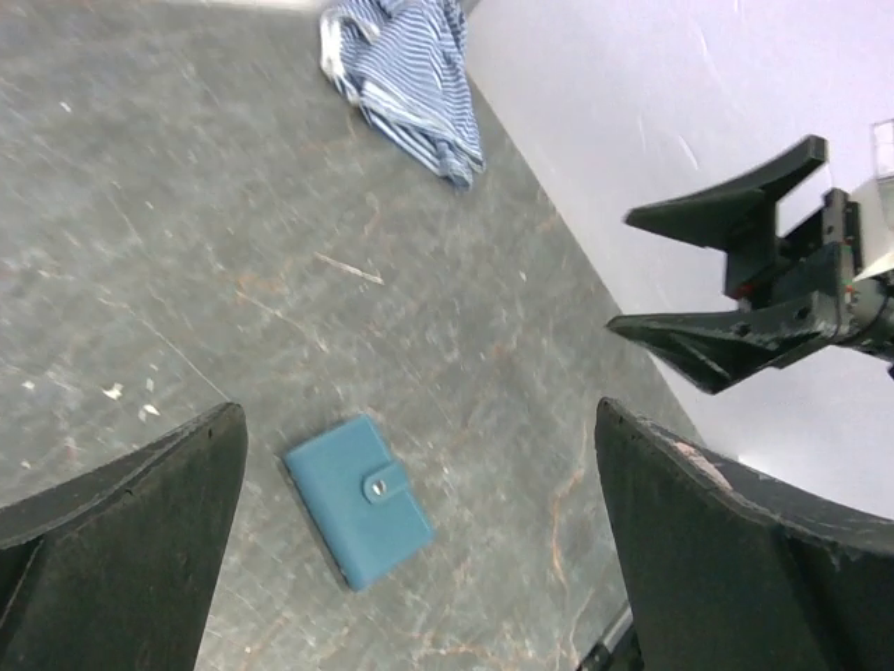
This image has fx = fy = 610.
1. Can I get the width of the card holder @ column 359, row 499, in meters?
0.075
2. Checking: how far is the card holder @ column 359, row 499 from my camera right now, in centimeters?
42.5
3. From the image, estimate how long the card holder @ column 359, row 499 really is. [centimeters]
10.5
